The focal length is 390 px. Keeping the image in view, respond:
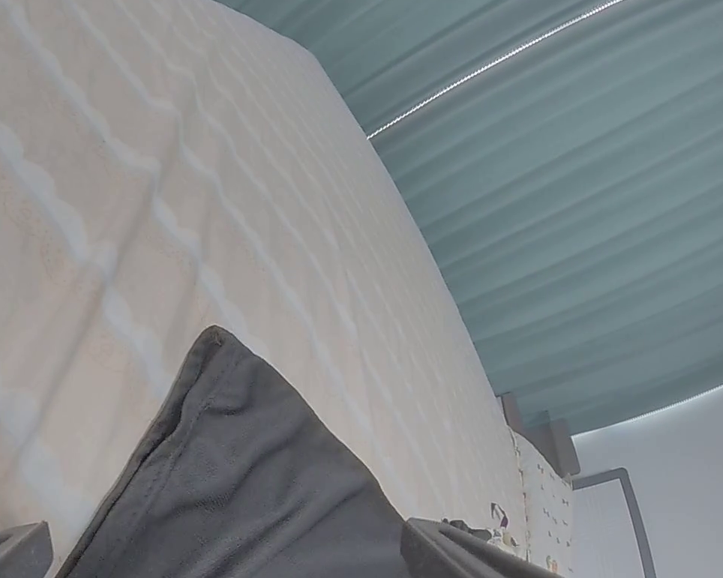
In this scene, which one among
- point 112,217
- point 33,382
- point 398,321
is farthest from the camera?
point 398,321

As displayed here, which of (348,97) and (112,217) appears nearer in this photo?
(112,217)

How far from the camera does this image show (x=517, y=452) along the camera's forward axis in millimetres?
1478

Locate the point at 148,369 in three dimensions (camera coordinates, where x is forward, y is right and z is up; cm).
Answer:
(16.5, -10.1, -3.9)

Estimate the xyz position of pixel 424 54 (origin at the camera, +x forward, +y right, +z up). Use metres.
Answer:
(1.422, 0.280, 0.873)

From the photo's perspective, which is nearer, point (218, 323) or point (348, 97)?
point (218, 323)

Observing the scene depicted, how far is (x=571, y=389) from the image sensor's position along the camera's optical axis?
190.8 cm

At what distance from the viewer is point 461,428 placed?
75.7 cm

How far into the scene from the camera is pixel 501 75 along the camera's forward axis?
140.4 cm

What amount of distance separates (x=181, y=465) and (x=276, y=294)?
17.2 cm

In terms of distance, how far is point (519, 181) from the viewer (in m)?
1.553

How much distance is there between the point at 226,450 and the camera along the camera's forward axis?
0.185 m

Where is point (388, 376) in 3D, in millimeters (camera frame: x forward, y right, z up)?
(474, 34, -104)

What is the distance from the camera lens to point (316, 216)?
468 mm

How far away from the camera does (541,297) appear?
5.662ft

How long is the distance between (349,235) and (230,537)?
1.446 ft

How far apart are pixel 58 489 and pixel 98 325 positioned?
0.251 feet

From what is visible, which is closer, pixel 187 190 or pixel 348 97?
pixel 187 190

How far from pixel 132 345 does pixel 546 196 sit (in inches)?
66.09

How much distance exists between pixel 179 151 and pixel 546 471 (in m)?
1.701

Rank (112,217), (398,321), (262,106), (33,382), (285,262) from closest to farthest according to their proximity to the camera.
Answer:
(33,382), (112,217), (285,262), (262,106), (398,321)

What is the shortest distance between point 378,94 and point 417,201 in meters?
0.443

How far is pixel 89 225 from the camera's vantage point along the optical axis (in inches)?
6.50
